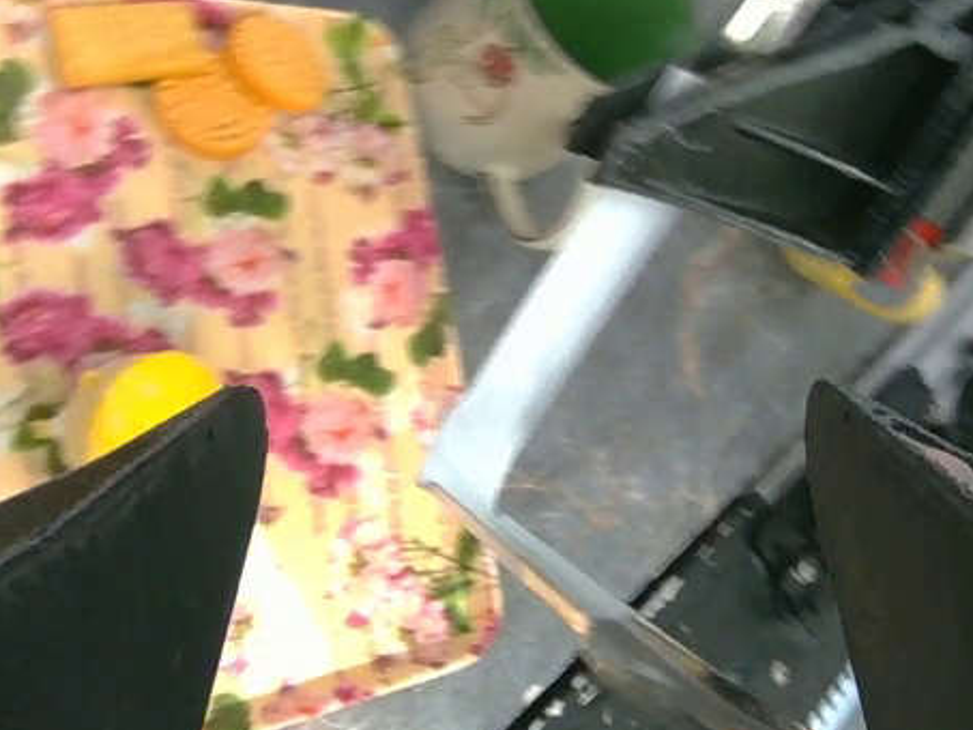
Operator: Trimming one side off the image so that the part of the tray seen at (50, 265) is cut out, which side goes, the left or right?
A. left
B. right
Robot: A.
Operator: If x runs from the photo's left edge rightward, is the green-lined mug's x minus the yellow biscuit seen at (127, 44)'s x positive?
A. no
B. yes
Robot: B.
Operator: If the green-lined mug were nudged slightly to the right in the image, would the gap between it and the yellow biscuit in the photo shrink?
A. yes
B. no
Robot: B.
